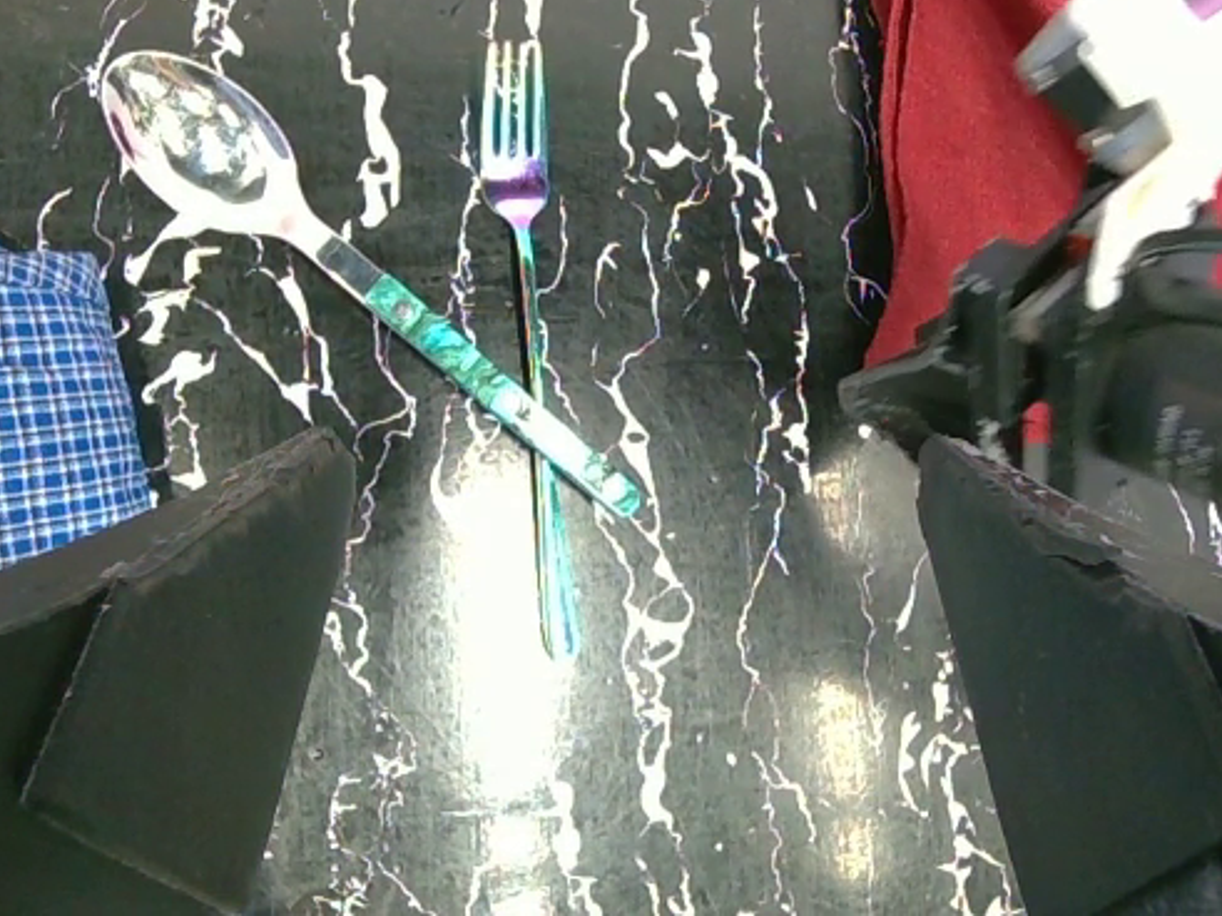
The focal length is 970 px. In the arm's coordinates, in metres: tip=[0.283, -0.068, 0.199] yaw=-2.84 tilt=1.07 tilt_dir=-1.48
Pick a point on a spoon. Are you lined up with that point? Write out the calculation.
Spoon: at (210, 150)
Spot straight below the gripper: (437, 467)
Offset right in the image ≈ -0.076 m
Offset up in the image ≈ 0.092 m
Image right, in the arm's axes = (cos(yaw), sin(yaw)) = (cos(-2.84), sin(-2.84)) = (-0.955, -0.297)
Image up, in the arm's axes = (-sin(yaw), cos(yaw)) = (0.297, -0.955)
Move = offset right × image right + offset up × image up = -0.076 × (-0.955, -0.297) + 0.092 × (0.297, -0.955) = (0.100, -0.065) m
Goal = tip + move = (0.283, -0.068) + (0.100, -0.065) = (0.383, -0.133) m
Length of the move = √(0.100² + (-0.065)²) = 0.119 m
Lined up (within 0.02 m)? 0.119 ≥ 0.02, so no
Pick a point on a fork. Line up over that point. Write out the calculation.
Fork: at (513, 138)
Spot straight below the gripper: (437, 467)
Offset right in the image ≈ 0.019 m
Offset up in the image ≈ 0.116 m
Image right, in the arm's axes = (cos(yaw), sin(yaw)) = (cos(-2.84), sin(-2.84)) = (-0.955, -0.297)
Image up, in the arm's axes = (-sin(yaw), cos(yaw)) = (0.297, -0.955)
Move = offset right × image right + offset up × image up = 0.019 × (-0.955, -0.297) + 0.116 × (0.297, -0.955) = (0.016, -0.116) m
Goal = tip + move = (0.283, -0.068) + (0.016, -0.116) = (0.299, -0.184) m
Length of the move = √(0.016² + (-0.116)²) = 0.117 m
Lined up already (within 0.02 m)? 0.117 ≥ 0.02, so no
